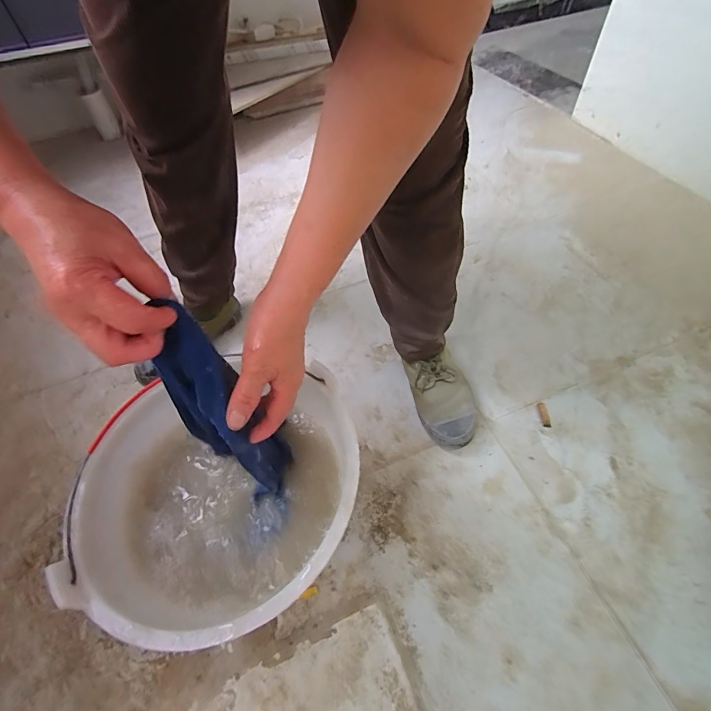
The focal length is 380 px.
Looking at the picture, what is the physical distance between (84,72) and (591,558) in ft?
6.089

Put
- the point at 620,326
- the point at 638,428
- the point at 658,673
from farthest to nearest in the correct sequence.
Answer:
the point at 620,326 > the point at 638,428 > the point at 658,673

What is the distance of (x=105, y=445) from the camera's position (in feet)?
1.404

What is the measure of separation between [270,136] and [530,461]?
1.282m

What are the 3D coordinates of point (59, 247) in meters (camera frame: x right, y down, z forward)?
(-0.184, -0.067, 0.236)

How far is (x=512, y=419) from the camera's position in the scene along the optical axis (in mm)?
623

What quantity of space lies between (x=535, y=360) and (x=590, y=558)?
31.8cm

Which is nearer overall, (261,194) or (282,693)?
(282,693)

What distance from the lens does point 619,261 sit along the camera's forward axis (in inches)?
32.04

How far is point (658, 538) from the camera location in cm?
51.5

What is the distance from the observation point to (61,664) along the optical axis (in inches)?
18.83

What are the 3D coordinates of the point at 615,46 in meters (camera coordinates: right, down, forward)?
(0.688, -0.818, 1.004)

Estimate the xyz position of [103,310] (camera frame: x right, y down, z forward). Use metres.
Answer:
(-0.161, -0.029, 0.242)

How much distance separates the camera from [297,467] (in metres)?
0.463

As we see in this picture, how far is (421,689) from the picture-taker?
440mm

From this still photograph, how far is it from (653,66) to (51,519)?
1.630m

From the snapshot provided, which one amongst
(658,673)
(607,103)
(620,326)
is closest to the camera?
(658,673)

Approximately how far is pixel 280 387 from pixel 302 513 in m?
0.186

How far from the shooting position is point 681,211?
89.8 cm

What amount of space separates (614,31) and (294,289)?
4.222 feet

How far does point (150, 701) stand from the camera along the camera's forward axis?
451mm

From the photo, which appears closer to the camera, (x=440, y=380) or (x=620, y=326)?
(x=440, y=380)

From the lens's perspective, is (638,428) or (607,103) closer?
(638,428)
